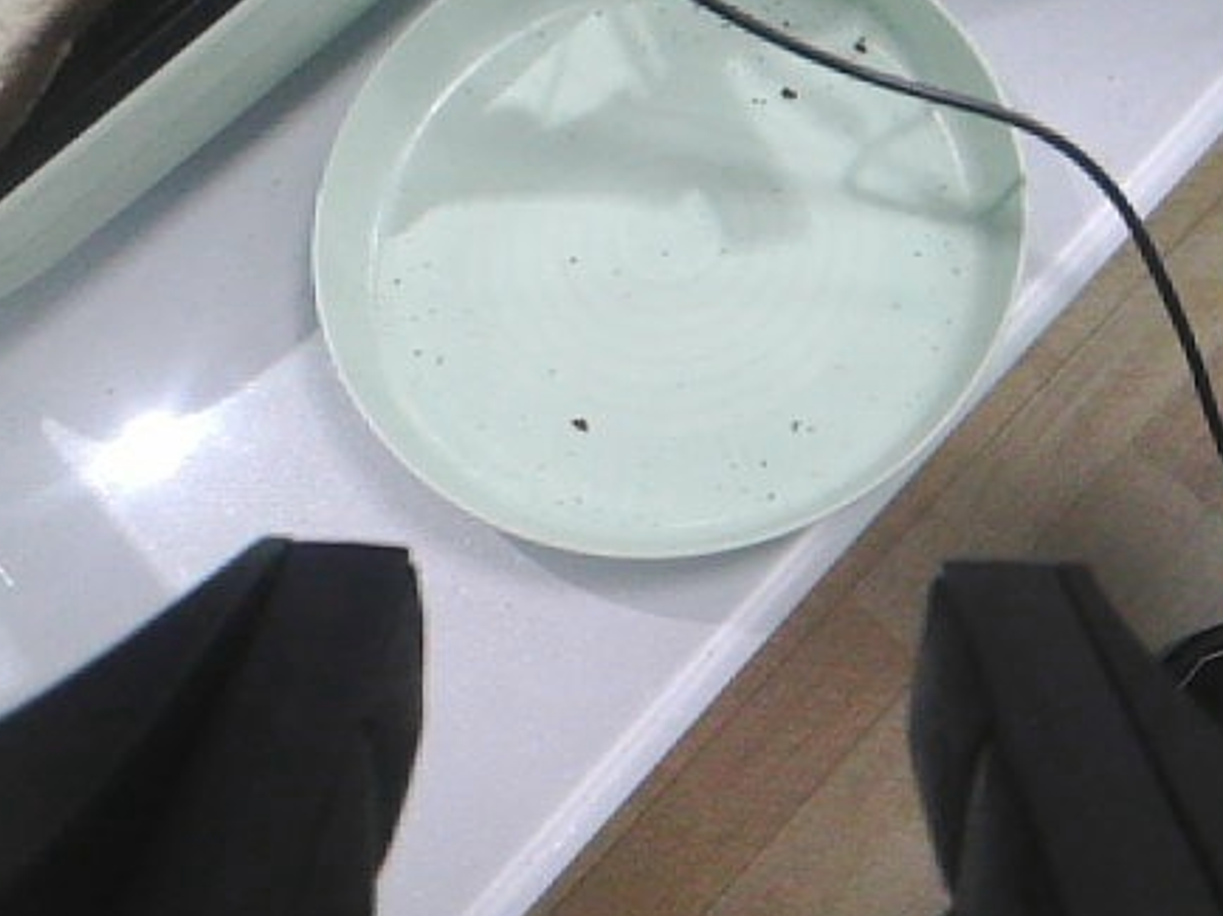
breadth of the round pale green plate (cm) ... 17.9
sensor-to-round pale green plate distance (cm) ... 36.9
